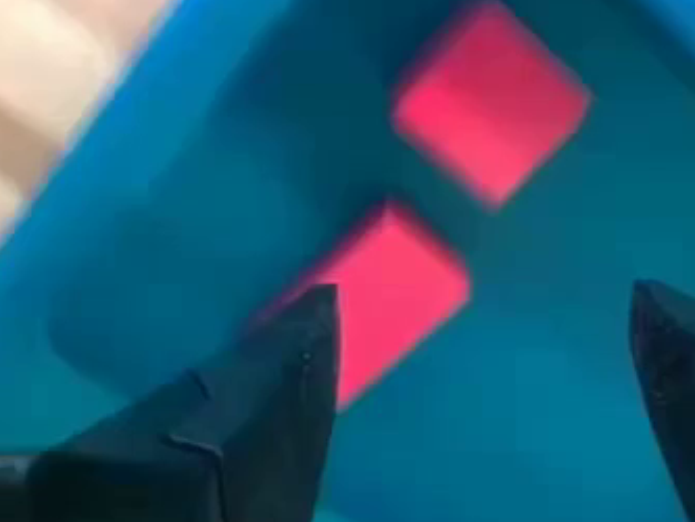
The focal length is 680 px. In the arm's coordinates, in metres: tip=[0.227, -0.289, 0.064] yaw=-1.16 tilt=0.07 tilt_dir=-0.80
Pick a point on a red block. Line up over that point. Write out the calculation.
Red block: at (491, 101)
Spot straight below the gripper: (453, 174)
Offset right in the picture ≈ 0.005 m
Offset up in the picture ≈ 0.025 m
Picture right, in the arm's axes = (cos(yaw), sin(yaw)) = (cos(-1.16), sin(-1.16)) = (0.399, -0.917)
Picture up, in the arm's axes = (-sin(yaw), cos(yaw)) = (0.917, 0.399)
Move = offset right * picture right + offset up * picture up = 0.005 * (0.399, -0.917) + 0.025 * (0.917, 0.399) = (0.025, 0.005) m
Goal = tip + move = (0.227, -0.289) + (0.025, 0.005) = (0.252, -0.284) m
Length of the move = sqrt(0.025^2 + 0.005^2) = 0.025 m
Lined up to begin with (within 0.02 m)? 0.025 >= 0.02, so no
